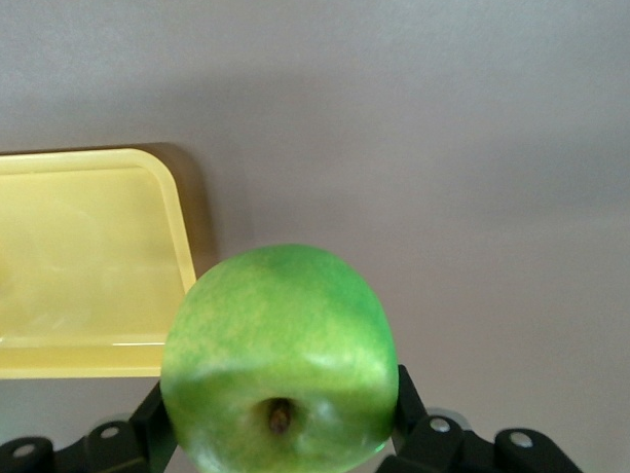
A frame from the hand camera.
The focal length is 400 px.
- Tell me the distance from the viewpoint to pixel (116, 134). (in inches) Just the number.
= 14.3
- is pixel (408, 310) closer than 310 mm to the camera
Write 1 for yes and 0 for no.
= 0
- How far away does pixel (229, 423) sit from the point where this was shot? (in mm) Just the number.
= 114
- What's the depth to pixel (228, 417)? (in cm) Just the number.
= 11.3
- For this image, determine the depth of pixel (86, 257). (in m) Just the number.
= 0.417
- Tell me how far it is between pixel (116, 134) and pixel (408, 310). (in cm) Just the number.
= 34.3
